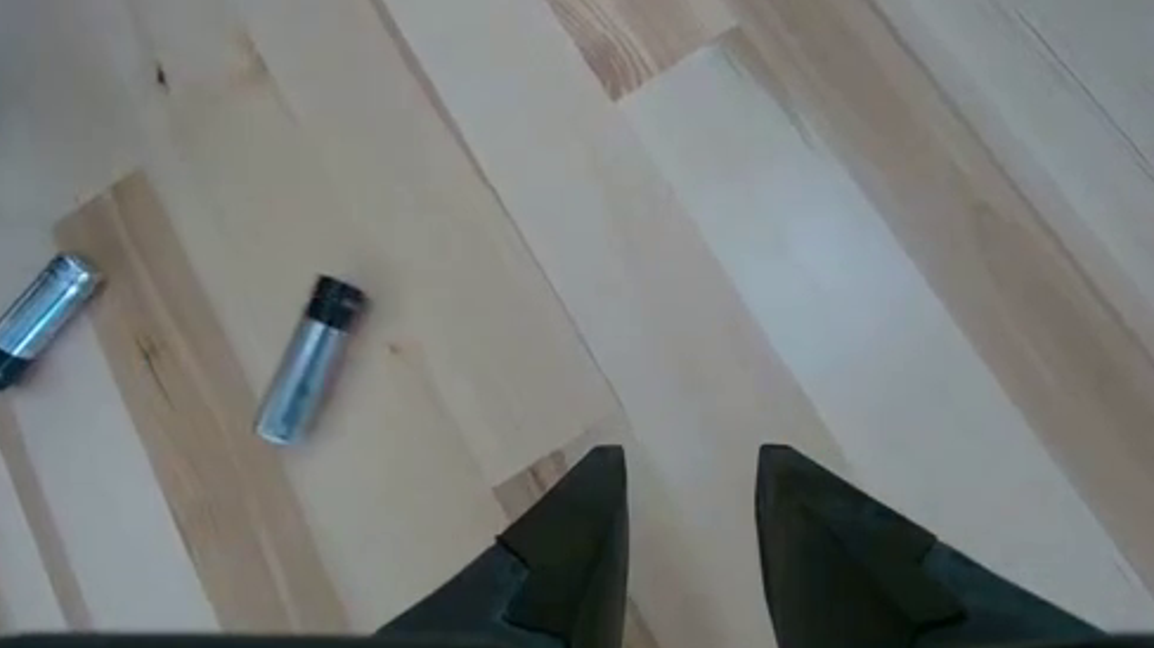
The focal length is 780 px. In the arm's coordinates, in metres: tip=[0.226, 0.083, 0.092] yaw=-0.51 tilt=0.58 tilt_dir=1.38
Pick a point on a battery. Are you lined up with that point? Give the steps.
Battery: at (69, 277)
Going straight down, the gripper lands at: (726, 494)
Error right in the image ~ -0.203 m
Error up in the image ~ 0.066 m
Image right, in the arm's axes = (cos(yaw), sin(yaw)) = (cos(-0.51), sin(-0.51)) = (0.873, -0.488)
Image up, in the arm's axes = (-sin(yaw), cos(yaw)) = (0.488, 0.873)
Move = error right * image right + error up * image up = -0.203 * (0.873, -0.488) + 0.066 * (0.488, 0.873) = (-0.145, 0.157) m
Goal = tip + move = (0.226, 0.083) + (-0.145, 0.157) = (0.081, 0.240) m
Distance to move = sqrt((-0.145)**2 + 0.157**2) = 0.214 m
Lined up (within 0.02 m)? 0.214 >= 0.02, so no
